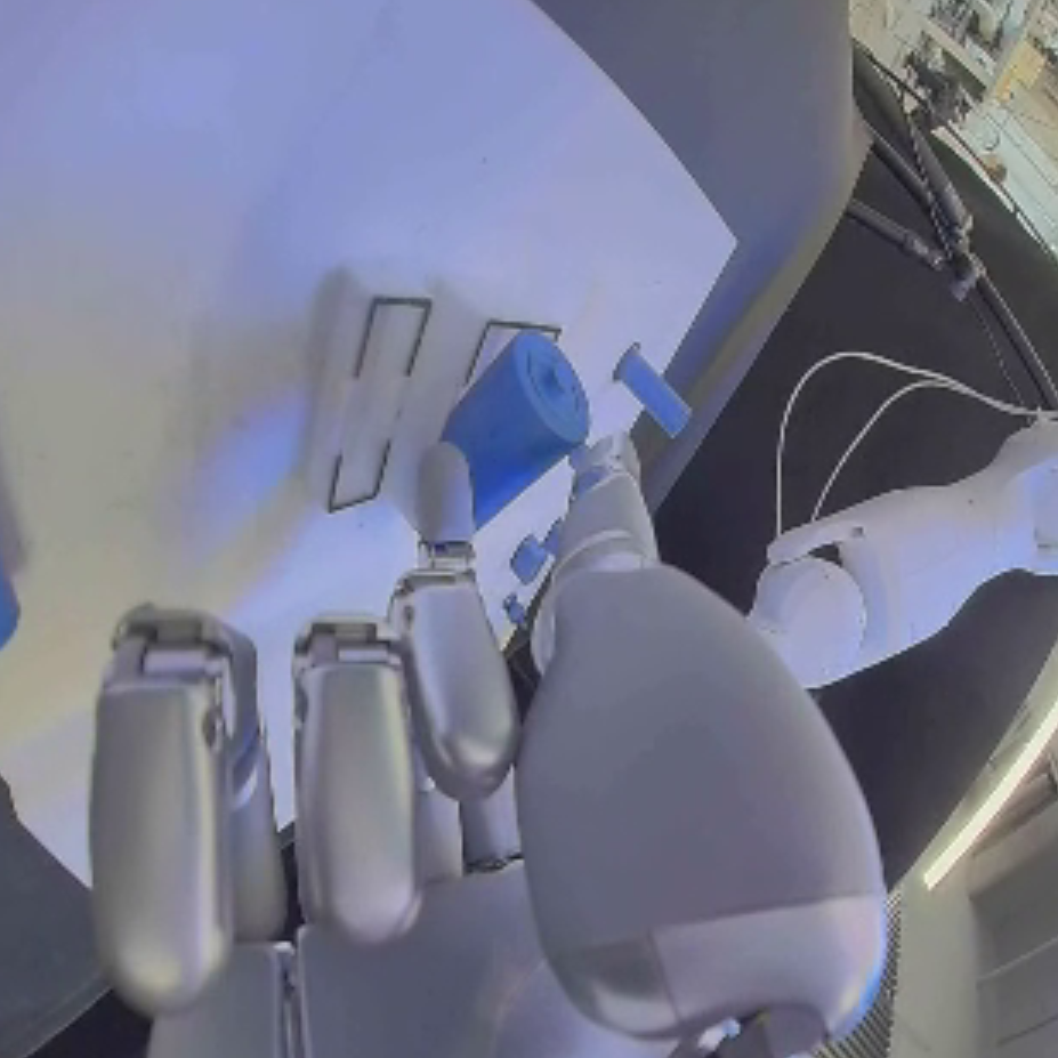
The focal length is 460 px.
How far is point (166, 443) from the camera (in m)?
0.084
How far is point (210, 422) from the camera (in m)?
0.092
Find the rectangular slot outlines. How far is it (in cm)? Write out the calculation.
Position in the image: (381, 381)
Edge pixels: (342, 508), (402, 301)
Span in the image = √((402 - 342)² + (508 - 301)²) = 216 px
Real span ≈ 5.5 cm
Depth = focal length × real span / span in the image = 460 × 5.5 / 216 = 11.7 cm
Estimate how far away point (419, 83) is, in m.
0.077
